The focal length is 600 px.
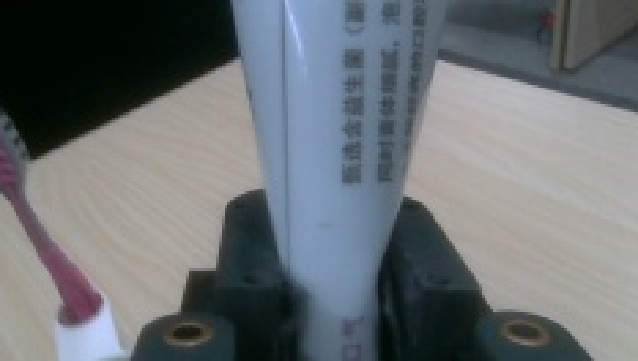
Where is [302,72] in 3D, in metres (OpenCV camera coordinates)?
(-0.002, -0.013, 0.070)

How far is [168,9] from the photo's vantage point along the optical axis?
644 mm

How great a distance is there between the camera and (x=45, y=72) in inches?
22.97

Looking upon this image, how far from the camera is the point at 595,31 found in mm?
2013

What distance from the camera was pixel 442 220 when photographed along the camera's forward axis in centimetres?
38.7

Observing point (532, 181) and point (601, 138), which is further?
point (601, 138)

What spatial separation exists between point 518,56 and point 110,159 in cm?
200.2

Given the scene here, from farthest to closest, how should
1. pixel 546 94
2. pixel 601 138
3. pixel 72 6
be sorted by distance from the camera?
pixel 72 6 → pixel 546 94 → pixel 601 138

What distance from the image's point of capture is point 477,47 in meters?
2.353

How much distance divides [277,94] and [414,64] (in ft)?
0.054

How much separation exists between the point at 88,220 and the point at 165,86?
27.3cm

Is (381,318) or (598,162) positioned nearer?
(381,318)

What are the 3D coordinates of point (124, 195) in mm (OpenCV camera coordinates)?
(-154, 12, 459)

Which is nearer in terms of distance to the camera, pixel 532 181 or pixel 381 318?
pixel 381 318

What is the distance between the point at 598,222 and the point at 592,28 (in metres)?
1.848

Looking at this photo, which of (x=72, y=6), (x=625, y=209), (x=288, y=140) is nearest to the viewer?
(x=288, y=140)

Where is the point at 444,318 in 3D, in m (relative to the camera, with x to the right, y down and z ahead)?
(0.016, 0.017, 0.075)

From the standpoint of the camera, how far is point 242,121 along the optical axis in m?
0.521

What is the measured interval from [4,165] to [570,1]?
204.4 centimetres

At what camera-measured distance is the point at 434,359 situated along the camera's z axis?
0.077 meters

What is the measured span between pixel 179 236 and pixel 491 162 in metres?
0.224

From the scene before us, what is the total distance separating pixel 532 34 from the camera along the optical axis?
2.356 metres

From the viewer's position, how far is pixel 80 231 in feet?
1.414
